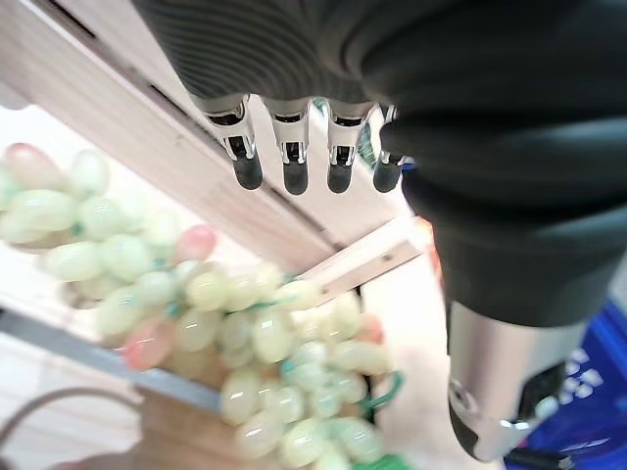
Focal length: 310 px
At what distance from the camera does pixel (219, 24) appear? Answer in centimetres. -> Roughly 6.4 cm.
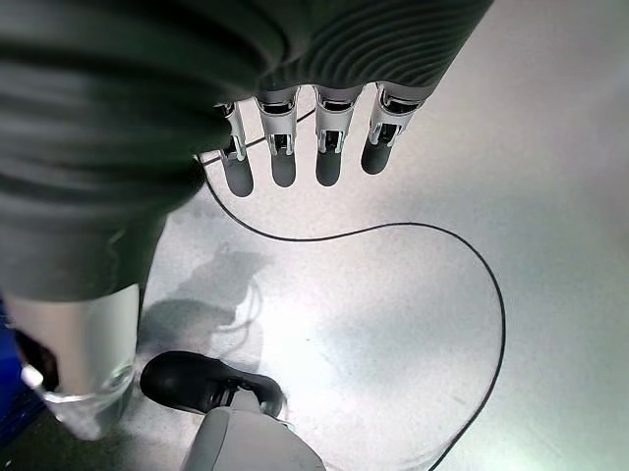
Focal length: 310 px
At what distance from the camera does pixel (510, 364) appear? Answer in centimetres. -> Roughly 54.5 cm.
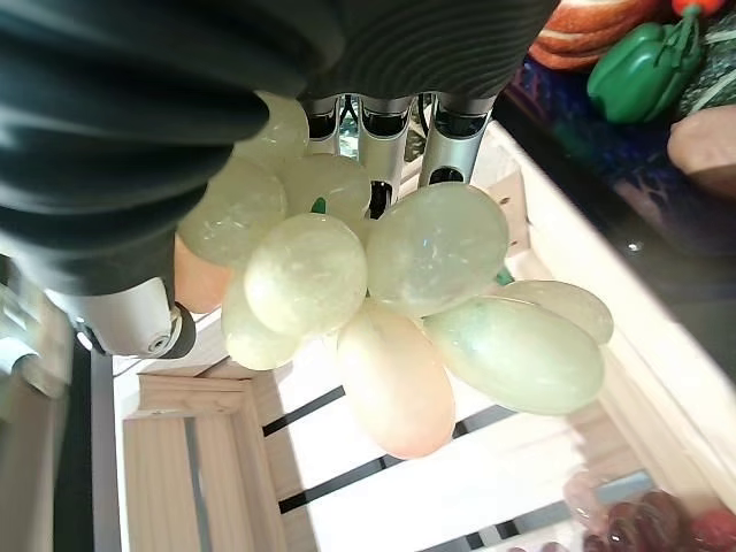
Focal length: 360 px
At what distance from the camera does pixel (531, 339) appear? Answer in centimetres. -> Roughly 9.9 cm.
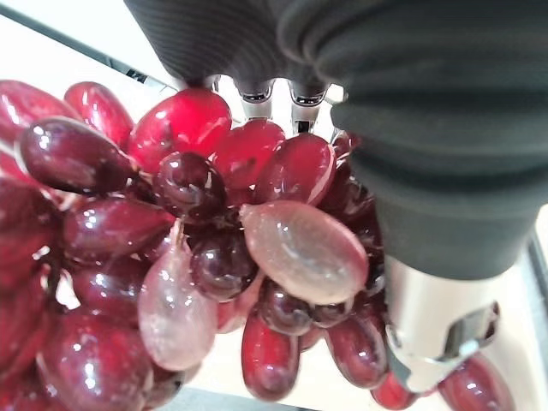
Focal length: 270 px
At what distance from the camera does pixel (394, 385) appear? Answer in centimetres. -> Roughly 10.0 cm.
